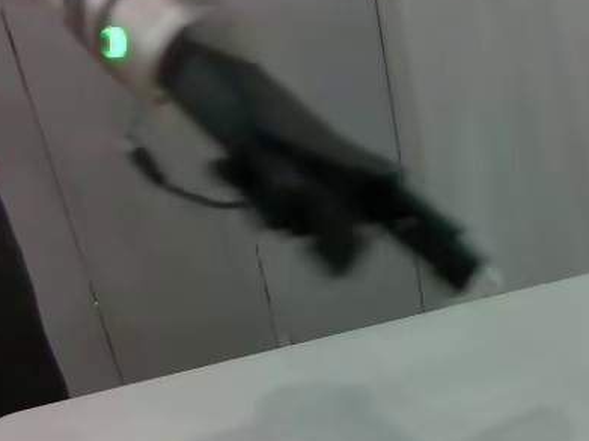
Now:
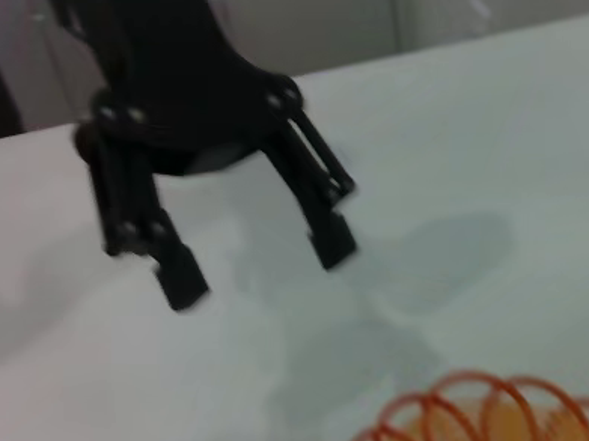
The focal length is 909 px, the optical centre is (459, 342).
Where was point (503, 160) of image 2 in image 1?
[502, 397]
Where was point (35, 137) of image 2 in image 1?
[84, 397]
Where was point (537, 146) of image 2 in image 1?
[532, 384]
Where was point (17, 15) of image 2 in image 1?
[77, 301]
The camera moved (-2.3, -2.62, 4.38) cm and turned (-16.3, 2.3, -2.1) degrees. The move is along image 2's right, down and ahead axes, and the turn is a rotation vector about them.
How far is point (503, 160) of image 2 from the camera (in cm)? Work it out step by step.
In image 1: (502, 397)
Lens distortion: small
Without the rotation = (502, 397) rotated by (16.3, -2.3, 2.1) degrees = (469, 136)
Shift in x = 469 − 503 = -34 px
Pixels from centre = 469 − 459 = 10 px
Depth = (focal length × move right − pixels from centre × move ahead) ÷ shift = (909 × (-2.3) − 10 × 4.38) ÷ (-34) = (-2090.7 − 43.8) ÷ (-34) = -2134.5 ÷ (-34) = 62.8 cm
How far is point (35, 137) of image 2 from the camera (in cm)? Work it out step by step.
In image 1: (84, 397)
Lens distortion: too large to triangulate
Depth by eye ≈ 65.8 cm
